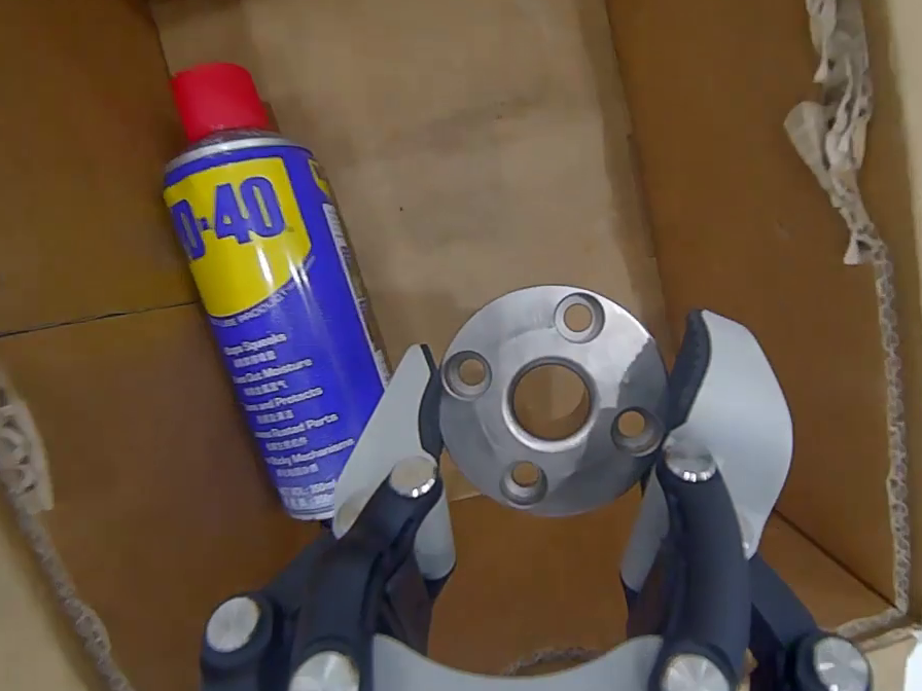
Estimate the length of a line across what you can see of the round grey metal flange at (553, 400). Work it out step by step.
Physical size ≈ 5.6 cm
Opposite edges: (553, 286), (553, 514)
Size in the image = 514 - 286 = 228 px
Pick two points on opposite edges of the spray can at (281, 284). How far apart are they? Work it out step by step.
Physical size ≈ 6.1 cm
Opposite edges: (207, 312), (352, 259)
Size in the image = √((352 - 207)² + (312 - 259)²) = 154 px
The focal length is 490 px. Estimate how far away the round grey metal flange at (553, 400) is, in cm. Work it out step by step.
Distance from the camera = focal length · physical size / size in the image = 490 · 5.6 / 228 = 12.0 cm
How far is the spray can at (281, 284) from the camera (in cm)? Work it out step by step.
Distance from the camera = focal length · physical size / size in the image = 490 · 6.1 / 154 = 19.4 cm
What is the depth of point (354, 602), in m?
0.069
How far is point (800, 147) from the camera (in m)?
0.132
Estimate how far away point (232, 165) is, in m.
0.182
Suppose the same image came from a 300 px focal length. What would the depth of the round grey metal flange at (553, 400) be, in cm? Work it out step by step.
Distance from the camera = focal length · physical size / size in the image = 300 · 5.6 / 228 = 7.4 cm
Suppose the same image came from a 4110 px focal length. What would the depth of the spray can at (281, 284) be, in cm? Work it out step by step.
Distance from the camera = focal length · physical size / size in the image = 4110 · 6.1 / 154 = 162.8 cm
